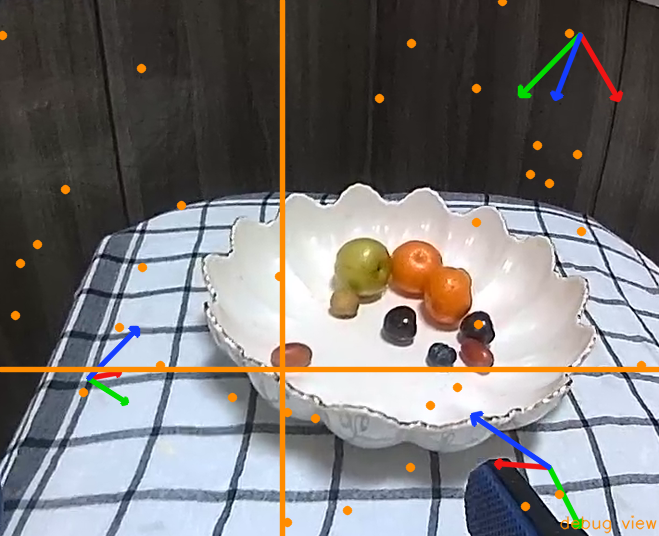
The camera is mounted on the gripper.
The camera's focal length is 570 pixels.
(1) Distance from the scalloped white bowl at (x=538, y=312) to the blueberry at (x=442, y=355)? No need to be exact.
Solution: 9 cm
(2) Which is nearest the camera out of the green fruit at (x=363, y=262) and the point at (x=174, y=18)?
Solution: The green fruit at (x=363, y=262)
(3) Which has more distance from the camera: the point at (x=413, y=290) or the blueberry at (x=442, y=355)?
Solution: The point at (x=413, y=290)
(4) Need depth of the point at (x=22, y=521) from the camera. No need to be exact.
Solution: 27 cm
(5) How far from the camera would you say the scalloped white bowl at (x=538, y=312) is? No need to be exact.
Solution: 43 cm
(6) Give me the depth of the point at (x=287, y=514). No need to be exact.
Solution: 31 cm
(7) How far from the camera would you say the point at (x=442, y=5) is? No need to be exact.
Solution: 72 cm
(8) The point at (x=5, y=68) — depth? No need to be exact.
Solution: 46 cm
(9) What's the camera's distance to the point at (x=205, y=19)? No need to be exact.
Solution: 61 cm
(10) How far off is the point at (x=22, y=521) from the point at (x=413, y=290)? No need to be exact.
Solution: 34 cm
